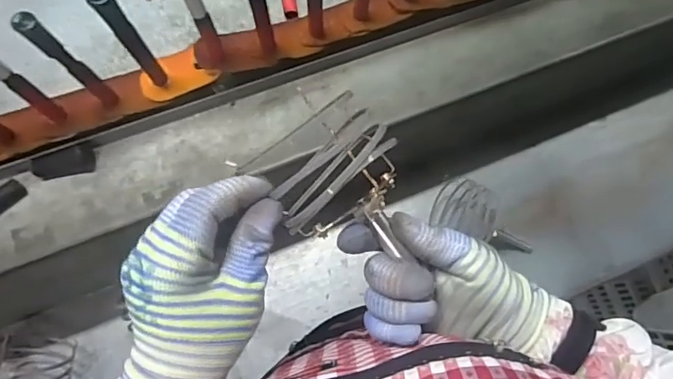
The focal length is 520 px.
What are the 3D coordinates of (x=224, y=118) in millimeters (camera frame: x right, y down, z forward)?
(-117, -76, 584)

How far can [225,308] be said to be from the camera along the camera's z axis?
31.7 cm

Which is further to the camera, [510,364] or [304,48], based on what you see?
[304,48]

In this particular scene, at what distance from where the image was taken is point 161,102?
0.568m

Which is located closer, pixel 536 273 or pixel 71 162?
pixel 71 162

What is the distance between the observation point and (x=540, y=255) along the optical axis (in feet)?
2.356

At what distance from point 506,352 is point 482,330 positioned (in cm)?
7.9

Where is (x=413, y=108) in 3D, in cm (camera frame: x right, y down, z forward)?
(9.0, -9.2, 59.0)

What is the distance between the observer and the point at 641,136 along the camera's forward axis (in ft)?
2.469

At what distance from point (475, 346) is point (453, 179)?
18.28 inches

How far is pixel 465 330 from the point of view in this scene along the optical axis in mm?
354

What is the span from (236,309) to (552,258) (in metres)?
0.544

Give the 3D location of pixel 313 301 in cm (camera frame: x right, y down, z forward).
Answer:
(-2.8, 15.0, 70.0)

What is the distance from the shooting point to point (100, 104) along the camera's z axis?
57.1 cm

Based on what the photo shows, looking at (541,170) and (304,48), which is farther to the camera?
(541,170)

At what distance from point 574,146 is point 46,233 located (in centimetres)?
68.2

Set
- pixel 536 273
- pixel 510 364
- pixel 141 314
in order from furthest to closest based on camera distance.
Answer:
1. pixel 536 273
2. pixel 141 314
3. pixel 510 364

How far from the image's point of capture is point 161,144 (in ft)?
1.879

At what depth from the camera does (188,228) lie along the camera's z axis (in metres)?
0.300

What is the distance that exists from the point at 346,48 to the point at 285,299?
0.330 m

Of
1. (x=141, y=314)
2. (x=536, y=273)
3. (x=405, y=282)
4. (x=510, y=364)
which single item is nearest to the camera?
(x=510, y=364)

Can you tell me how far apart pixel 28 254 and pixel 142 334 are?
0.294 m

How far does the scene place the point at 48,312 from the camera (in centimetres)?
69.4
